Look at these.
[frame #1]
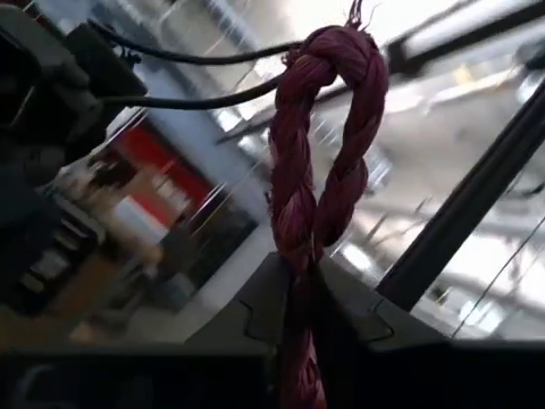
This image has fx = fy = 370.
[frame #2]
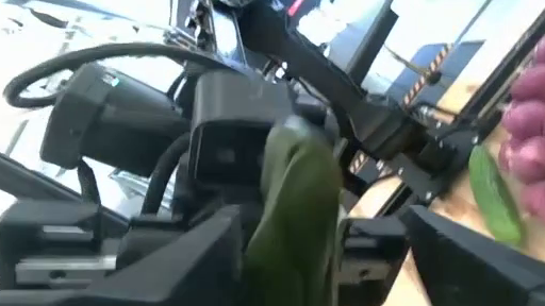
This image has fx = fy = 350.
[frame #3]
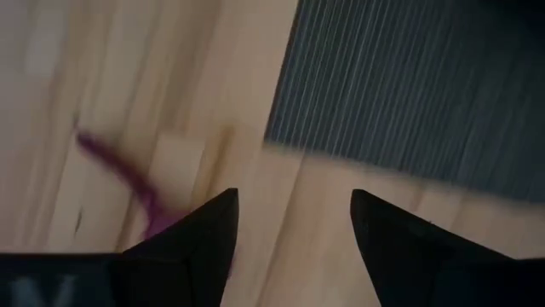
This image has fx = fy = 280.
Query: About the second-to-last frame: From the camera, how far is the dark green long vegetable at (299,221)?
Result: 0.09 m
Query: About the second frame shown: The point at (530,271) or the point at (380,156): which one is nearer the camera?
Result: The point at (530,271)
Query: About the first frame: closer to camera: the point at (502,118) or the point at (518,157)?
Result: The point at (518,157)
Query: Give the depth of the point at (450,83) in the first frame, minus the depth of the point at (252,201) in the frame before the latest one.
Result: 2.69 m
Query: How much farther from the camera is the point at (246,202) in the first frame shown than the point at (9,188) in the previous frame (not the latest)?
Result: 4.11 m
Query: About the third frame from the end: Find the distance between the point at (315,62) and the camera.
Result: 0.09 m
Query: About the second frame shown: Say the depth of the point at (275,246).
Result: 0.09 m
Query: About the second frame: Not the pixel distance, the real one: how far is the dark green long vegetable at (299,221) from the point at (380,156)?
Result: 0.46 m
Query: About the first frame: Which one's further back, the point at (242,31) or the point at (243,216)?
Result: The point at (243,216)
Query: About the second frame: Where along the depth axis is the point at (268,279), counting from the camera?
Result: 0.09 m
